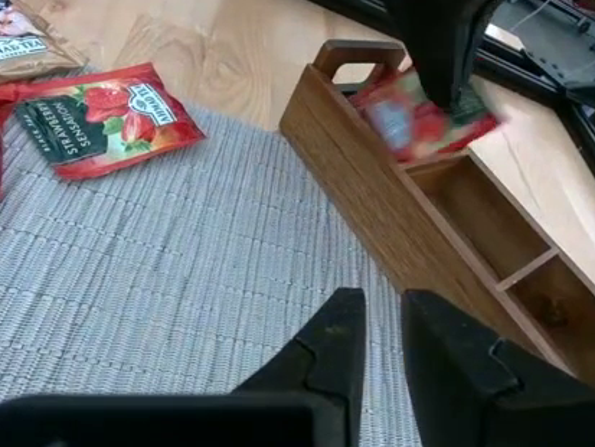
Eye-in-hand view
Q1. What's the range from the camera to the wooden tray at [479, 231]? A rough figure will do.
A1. approx. 28 cm

